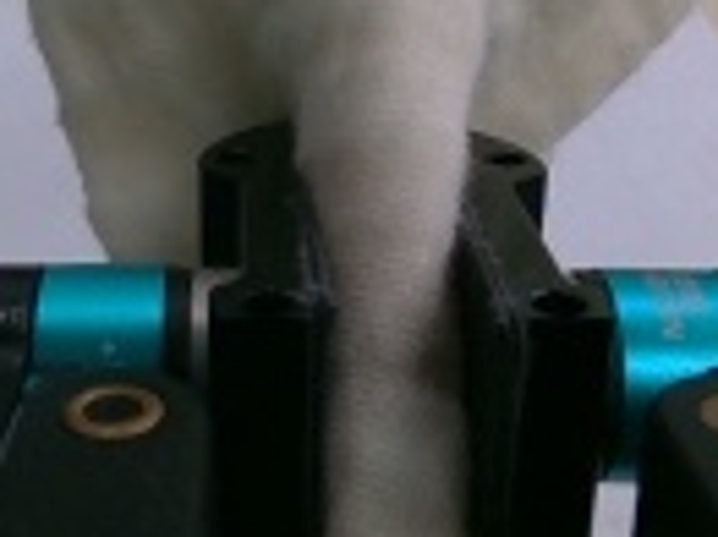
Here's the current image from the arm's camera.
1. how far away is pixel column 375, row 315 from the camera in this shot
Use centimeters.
Close to 9.2 cm.
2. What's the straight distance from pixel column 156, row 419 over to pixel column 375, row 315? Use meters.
About 0.027 m.
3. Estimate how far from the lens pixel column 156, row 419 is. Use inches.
Approximately 2.7 in.
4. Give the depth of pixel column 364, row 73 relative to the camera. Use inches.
That's 3.8 in.
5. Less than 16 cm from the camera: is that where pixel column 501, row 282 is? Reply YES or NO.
YES
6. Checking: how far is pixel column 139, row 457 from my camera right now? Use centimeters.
Approximately 6.6 cm.
